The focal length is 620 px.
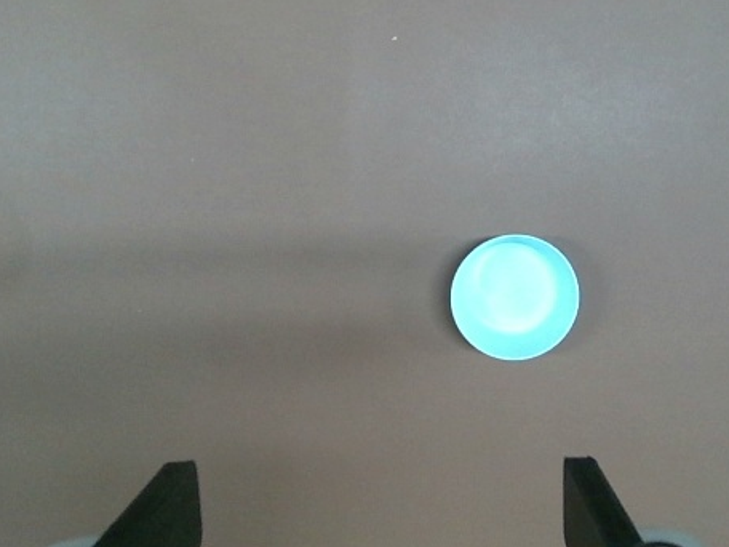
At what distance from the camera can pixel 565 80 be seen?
1.891 feet

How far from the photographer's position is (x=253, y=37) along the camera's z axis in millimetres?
610

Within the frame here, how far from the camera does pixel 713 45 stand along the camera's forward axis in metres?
0.552

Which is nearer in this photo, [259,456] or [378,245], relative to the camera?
[378,245]

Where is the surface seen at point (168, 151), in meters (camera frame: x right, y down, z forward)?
(-0.197, -0.125, 0.641)

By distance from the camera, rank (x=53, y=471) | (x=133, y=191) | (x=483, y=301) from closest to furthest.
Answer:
(x=483, y=301)
(x=133, y=191)
(x=53, y=471)

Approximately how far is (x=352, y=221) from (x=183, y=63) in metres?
0.230

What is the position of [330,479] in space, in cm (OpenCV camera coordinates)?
(-3.5, 21.8, 67.6)

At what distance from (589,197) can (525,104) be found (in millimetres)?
111

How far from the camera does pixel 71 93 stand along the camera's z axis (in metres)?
0.644

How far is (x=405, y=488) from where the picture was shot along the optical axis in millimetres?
668

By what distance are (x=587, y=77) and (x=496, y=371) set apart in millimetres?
308

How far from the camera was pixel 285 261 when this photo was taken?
64.4 centimetres

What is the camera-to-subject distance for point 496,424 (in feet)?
2.113

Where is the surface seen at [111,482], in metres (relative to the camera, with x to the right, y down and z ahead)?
(-0.273, 0.226, 0.709)

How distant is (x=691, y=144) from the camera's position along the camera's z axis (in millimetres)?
571

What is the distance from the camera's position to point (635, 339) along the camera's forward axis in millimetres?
611

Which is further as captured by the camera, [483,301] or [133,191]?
[133,191]

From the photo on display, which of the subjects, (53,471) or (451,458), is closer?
(451,458)

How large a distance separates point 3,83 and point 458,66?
0.460 meters

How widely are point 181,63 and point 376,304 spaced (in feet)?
1.018

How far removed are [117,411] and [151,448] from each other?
0.175 ft

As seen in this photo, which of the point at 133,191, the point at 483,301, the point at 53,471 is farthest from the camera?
the point at 53,471
